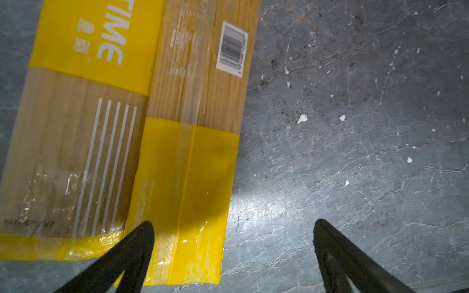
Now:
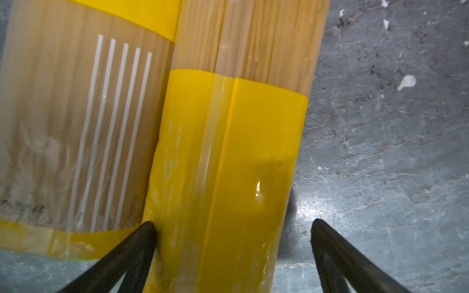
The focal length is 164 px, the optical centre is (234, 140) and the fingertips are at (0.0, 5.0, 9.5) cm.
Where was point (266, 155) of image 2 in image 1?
[214, 173]
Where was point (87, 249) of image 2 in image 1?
[89, 249]
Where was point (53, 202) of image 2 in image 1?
[62, 217]
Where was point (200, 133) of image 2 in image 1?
[171, 162]
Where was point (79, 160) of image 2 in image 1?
[83, 185]
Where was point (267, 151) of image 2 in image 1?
[214, 171]
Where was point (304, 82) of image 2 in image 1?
[235, 125]
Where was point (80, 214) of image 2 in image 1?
[83, 224]
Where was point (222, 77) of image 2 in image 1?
[185, 125]
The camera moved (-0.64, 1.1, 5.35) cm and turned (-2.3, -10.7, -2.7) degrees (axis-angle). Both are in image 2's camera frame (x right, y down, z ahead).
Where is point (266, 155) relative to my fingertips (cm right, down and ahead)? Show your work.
In image 1: (214, 173)
Lens distortion: small, but non-square pixels can throw off triangulation
Estimated depth: about 8.1 cm
Right of the camera = (x - centre x) * depth / focal length = (266 - 234) * 8.1 / 164 = 1.6 cm
Down from the camera = (y - centre y) * depth / focal length = (155 - 140) * 8.1 / 164 = 0.7 cm
Offset = (right, down, depth) - fingertips = (1.6, 0.7, 8.1) - (0.0, 5.0, 9.5) = (1.6, -4.3, -1.4) cm
Between the fingers? no
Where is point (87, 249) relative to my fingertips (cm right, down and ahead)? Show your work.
In image 1: (89, 249)
Lens distortion: small
Without the rotation = (89, 249) rotated by (2.3, 10.7, 2.7) degrees = (135, 221)
Parallax in x = 135 - 87 = 48 px
Pixels from centre = 135 - 234 = -99 px
Depth = (focal length * move right - pixels from centre * move ahead) / parallax = (164 * (-0.64) - (-99) * 5.35) / 48 = (-104.96 - (-529.65)) / 48 = 424.69 / 48 = 8.8 cm
Right of the camera: about -7.9 cm
Down from the camera: about 5.5 cm
Offset = (right, down, depth) - fingertips = (-7.9, 5.5, 8.8) - (0.0, 5.0, 9.5) = (-7.9, 0.5, -0.7) cm
Between the fingers? no
